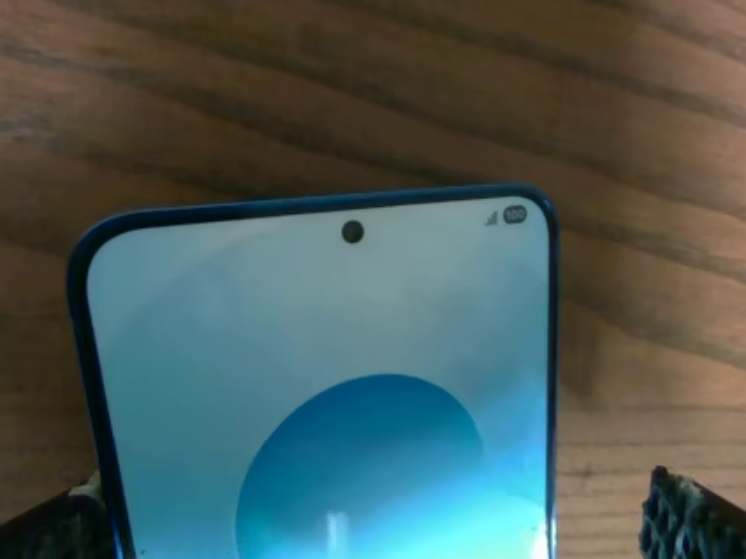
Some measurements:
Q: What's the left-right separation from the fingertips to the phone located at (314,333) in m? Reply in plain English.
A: Maybe 0.012 m left.
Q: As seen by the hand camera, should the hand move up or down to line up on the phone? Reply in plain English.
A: Up in the wrist-cam view.
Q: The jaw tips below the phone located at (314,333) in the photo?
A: Yes.
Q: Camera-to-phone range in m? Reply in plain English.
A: I'd estimate 0.087 m.
